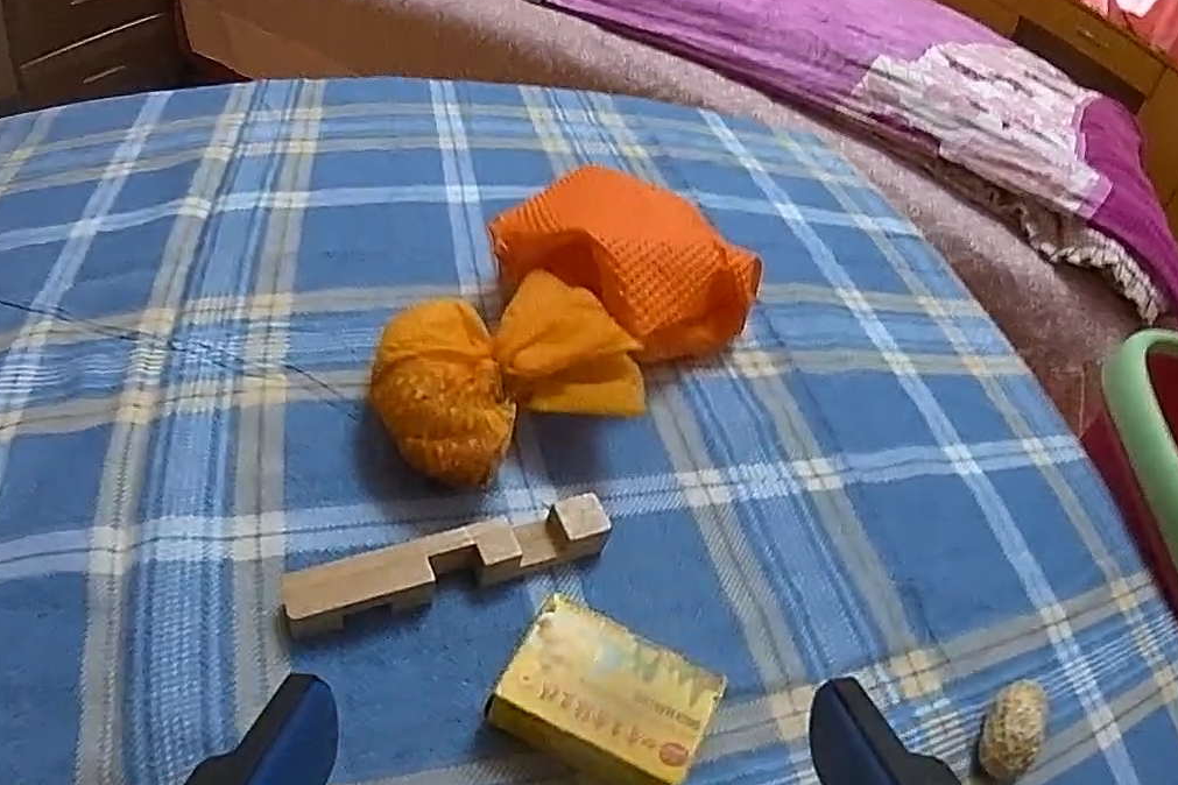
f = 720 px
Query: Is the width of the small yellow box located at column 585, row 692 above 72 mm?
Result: no
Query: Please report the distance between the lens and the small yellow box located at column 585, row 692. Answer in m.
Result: 0.133
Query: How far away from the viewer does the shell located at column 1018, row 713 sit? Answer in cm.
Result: 15.1
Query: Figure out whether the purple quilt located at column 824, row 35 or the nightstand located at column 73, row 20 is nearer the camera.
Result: purple quilt
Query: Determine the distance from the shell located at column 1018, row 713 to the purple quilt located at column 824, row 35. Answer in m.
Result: 0.821
